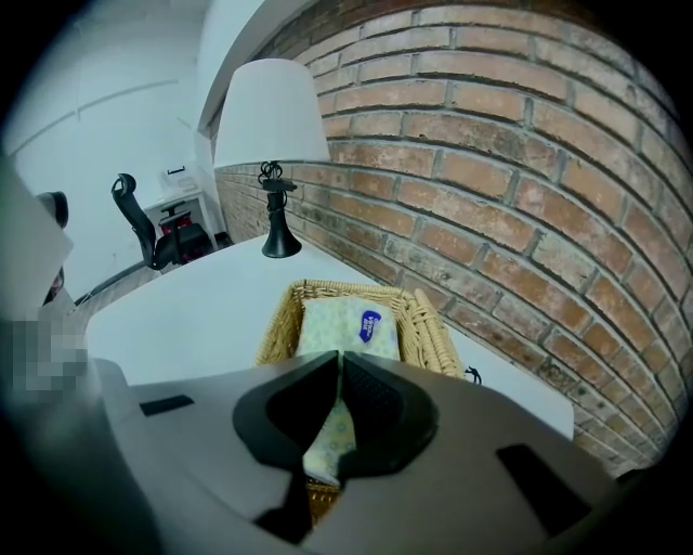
**Verify: pixel (344,208) has smaller depth from the camera than the wicker basket at pixel (435,324). Write 1 for yes and 0 for no.**
0

**Has pixel (384,183) got more than 15cm of space between it and the camera? Write 1 for yes and 0 for no.**
1

**which one is more distant pixel (301,246) or pixel (397,243)**
pixel (301,246)

**Please report how much more distance separates the camera from pixel (376,275) than from pixel (219,318). Report lengths in cm. Digits only.**
19.1

**Compute the norm of the vector from pixel (219,318) to the wicker basket at pixel (435,324). Report lengths in cm. Digits only.**
28.8

**From where this photo was taken, how far away is pixel (240,375), in cm? Digits only.**
6.4

**Please compute the straight-line distance between pixel (344,208) and pixel (384,183). Report lengths in cm. Digits only.**
12.6

**Between pixel (376,275) and pixel (397,243), what's the distance, in cm? Digits only.**
10.8

